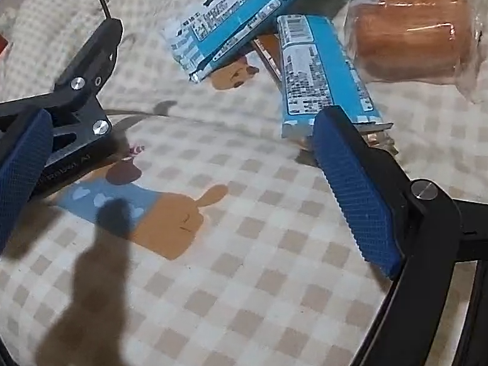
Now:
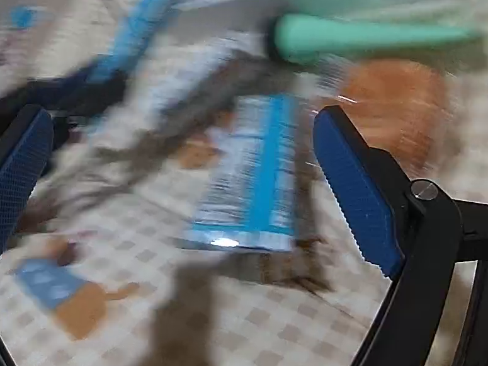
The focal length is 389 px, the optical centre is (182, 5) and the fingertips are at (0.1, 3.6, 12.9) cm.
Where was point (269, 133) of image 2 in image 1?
[322, 39]
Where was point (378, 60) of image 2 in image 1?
out of view
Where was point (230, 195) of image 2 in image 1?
[312, 89]
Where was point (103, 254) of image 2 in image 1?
[168, 165]
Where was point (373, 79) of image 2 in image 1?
out of view
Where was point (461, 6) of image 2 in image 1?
out of view
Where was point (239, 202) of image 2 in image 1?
[321, 94]
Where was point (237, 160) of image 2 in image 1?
[304, 61]
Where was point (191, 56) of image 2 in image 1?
out of view
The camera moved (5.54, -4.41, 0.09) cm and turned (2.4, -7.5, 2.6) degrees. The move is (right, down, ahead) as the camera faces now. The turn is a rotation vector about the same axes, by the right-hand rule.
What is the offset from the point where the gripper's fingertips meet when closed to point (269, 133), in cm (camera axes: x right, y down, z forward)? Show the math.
Same point in image 1: (322, 39)
Lens distortion: small
With the camera's turn undone = (322, 39) rotated by (-2.4, 7.5, -2.6) degrees = (385, 50)
Disparity in x = 385 - 269 = 116 px
Pixels from centre = 385 - 182 = 203 px
Depth = (focal length * move right - pixels from centre * move ahead) / disparity = (389 * 5.54 - 203 * 0.09) / 116 = (2155.06 - 18.27) / 116 = 2136.79 / 116 = 18.4 cm
Right of the camera ≈ 4.4 cm
Down from the camera ≈ 6.4 cm
Offset = (right, down, depth) - fingertips = (4.4, 6.4, 18.4) - (0.1, 3.6, 12.9) = (4.3, 2.8, 5.5) cm
If I closed now, would that point be between the fingertips? no
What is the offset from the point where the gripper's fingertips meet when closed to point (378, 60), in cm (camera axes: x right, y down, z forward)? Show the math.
Same point in image 1: out of view, so can't triangulate
Estimated depth ≈ 18.5 cm
Right of the camera ≈ 10.4 cm
Down from the camera ≈ 2.9 cm
Offset = (right, down, depth) - fingertips = (10.4, 2.9, 18.5) - (0.1, 3.6, 12.9) = (10.3, -0.7, 5.6) cm
If I closed now, would that point be between the fingertips? no
